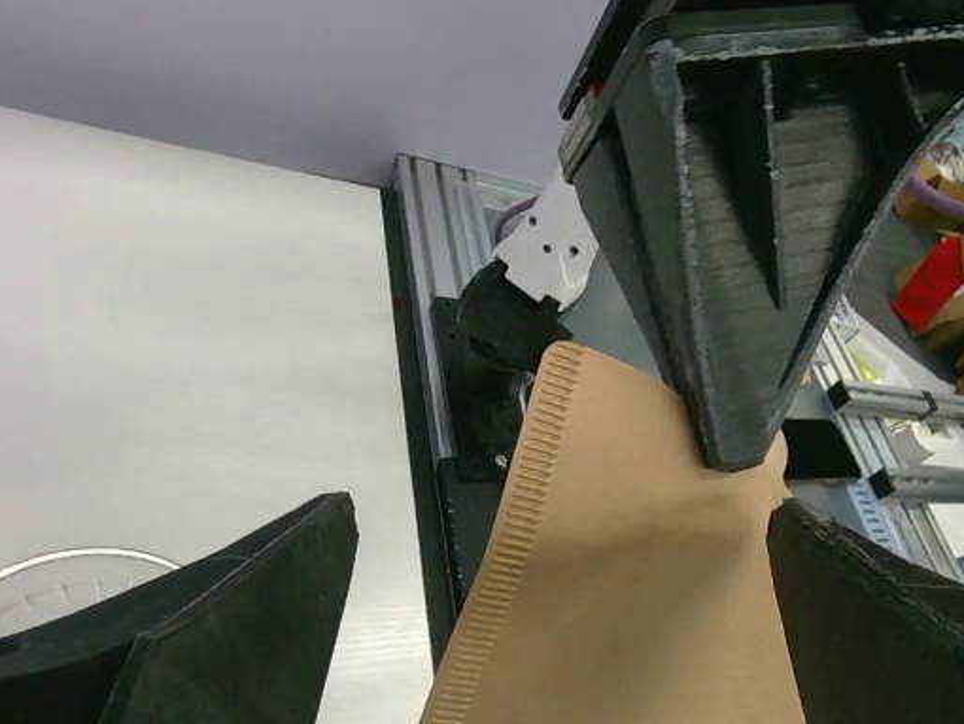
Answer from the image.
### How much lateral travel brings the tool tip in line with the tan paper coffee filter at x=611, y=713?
11 mm right

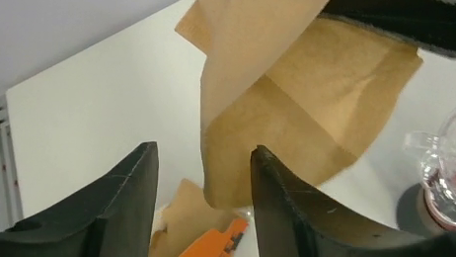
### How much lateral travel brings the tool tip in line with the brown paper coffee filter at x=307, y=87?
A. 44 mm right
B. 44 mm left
A

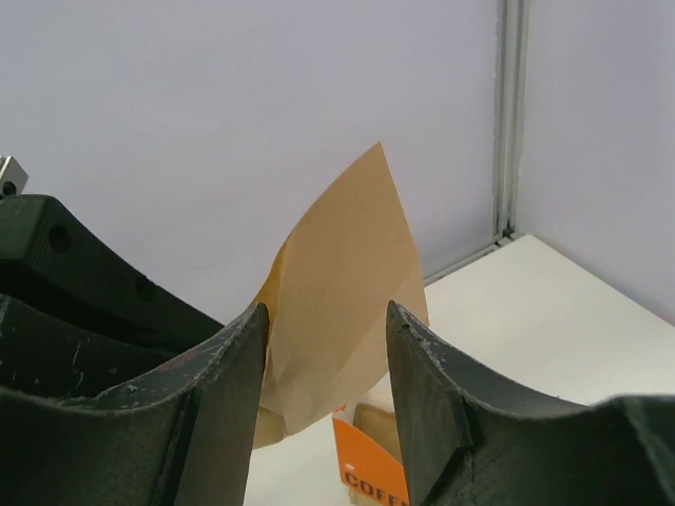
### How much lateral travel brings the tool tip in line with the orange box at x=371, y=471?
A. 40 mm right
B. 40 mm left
A

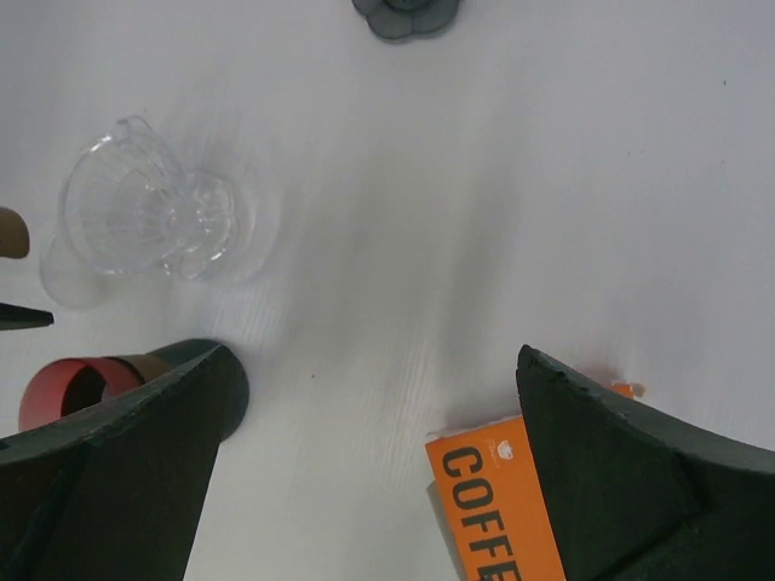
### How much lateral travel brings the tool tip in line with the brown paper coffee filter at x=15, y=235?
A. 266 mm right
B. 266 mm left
B

